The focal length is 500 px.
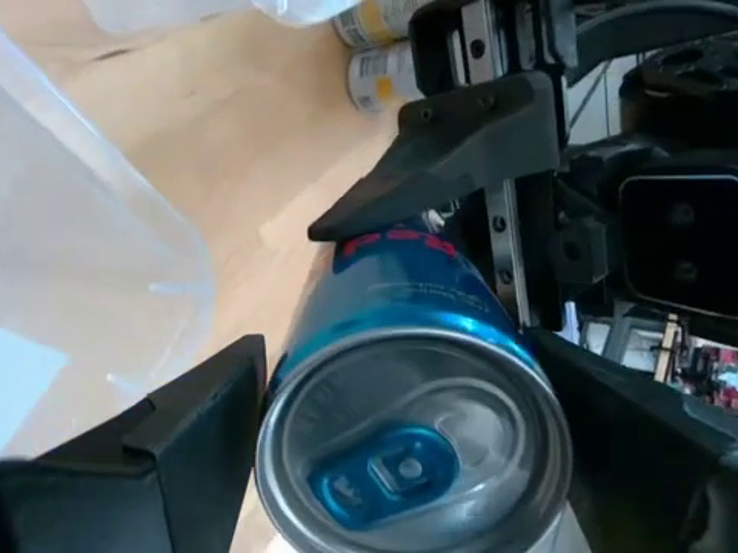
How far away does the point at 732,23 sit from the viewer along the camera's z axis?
0.17 meters

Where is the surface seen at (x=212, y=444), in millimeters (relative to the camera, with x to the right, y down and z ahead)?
(-25, 26, 77)

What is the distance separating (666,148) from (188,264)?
0.861 feet

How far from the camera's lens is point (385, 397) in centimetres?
8.4

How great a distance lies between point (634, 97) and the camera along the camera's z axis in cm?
18.6

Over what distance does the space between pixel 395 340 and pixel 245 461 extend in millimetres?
39

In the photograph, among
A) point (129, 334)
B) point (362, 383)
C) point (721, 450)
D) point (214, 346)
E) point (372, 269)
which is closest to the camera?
point (721, 450)

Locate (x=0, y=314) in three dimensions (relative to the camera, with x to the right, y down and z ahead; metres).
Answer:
(-0.181, 0.019, 0.235)

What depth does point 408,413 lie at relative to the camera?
0.276 ft

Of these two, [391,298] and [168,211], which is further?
[168,211]

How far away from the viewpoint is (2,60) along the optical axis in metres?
0.22

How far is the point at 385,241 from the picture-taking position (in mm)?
126

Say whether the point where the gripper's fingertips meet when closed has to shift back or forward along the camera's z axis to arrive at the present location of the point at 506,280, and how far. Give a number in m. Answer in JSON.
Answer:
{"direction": "forward", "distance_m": 0.063}

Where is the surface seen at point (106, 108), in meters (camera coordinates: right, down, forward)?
(-0.143, -0.092, 0.264)

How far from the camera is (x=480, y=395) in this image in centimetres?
8.4

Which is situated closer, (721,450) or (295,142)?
(721,450)

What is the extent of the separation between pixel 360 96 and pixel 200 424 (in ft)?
1.26

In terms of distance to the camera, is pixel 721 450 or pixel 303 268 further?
pixel 303 268

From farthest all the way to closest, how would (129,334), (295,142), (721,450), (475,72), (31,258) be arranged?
(295,142)
(129,334)
(31,258)
(475,72)
(721,450)

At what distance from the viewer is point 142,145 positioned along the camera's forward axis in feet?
0.93

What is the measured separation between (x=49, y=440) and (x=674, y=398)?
0.29 meters

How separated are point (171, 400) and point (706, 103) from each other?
0.622 ft

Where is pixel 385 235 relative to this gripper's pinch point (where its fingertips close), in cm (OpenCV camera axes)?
(0.0, -2.9, 2.1)

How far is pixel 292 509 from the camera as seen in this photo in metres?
0.09

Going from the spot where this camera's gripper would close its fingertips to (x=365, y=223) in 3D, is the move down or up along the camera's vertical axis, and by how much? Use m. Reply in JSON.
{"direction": "up", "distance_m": 0.032}

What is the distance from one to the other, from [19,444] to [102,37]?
22.0 centimetres

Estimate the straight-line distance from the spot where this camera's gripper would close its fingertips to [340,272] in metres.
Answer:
0.02
